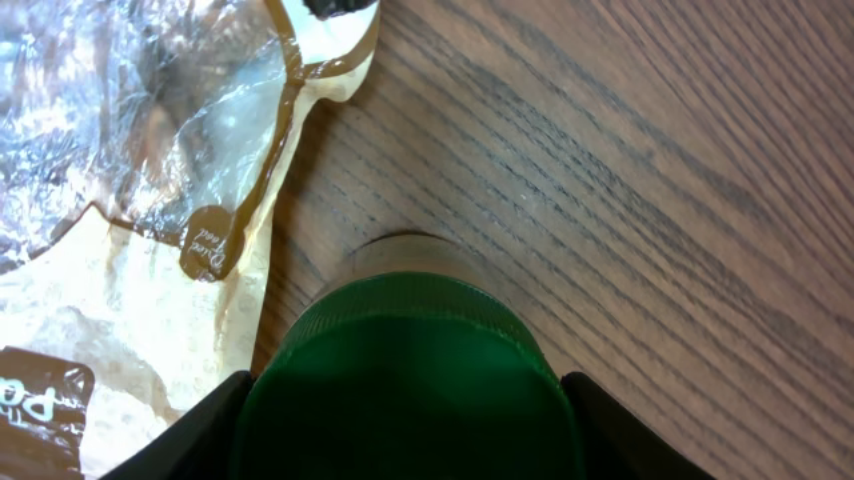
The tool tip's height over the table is 6.7 cm.
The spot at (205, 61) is 2.9 cm above the table.
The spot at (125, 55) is 3.3 cm above the table.
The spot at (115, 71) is 3.2 cm above the table.
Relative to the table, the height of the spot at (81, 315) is 2.8 cm.
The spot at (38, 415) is 3.1 cm above the table.
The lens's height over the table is 15.5 cm.
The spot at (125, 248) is 2.7 cm above the table.
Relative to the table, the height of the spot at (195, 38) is 3.0 cm.
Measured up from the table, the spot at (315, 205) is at 0.0 cm.
